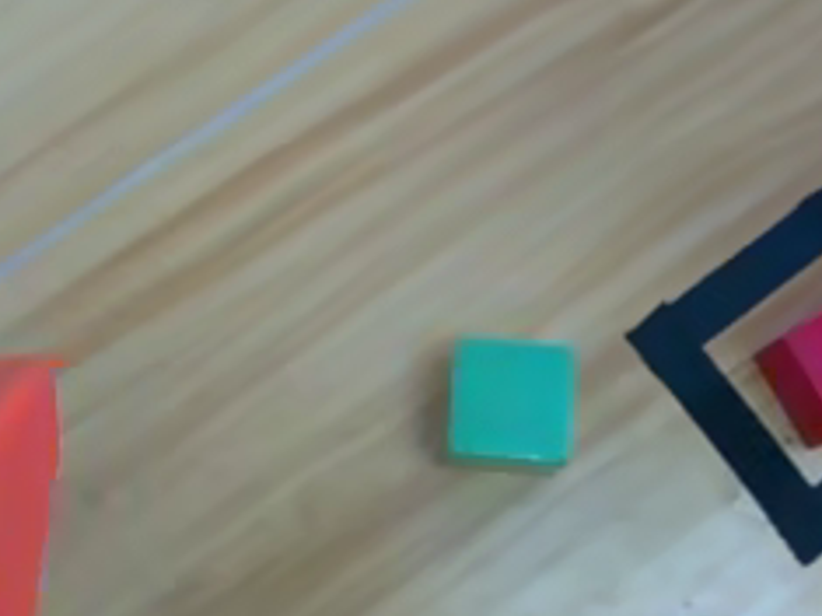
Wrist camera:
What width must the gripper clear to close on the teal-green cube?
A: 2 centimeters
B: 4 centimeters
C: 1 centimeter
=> B
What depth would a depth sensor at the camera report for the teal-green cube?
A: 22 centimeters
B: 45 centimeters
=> B
